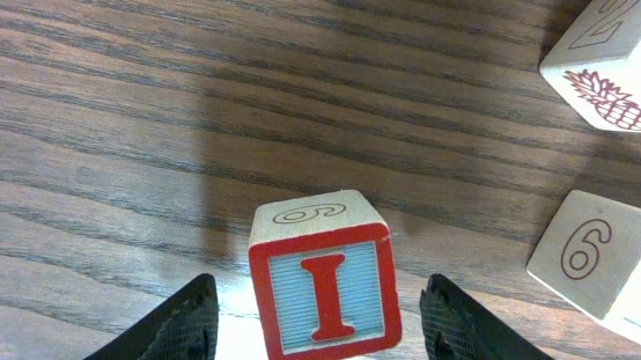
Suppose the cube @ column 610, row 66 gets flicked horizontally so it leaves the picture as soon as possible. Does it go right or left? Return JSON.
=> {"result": "right"}
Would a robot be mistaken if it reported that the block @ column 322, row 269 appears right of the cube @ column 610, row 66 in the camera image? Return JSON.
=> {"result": "yes"}
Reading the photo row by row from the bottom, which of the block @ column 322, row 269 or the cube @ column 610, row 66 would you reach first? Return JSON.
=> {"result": "the block"}
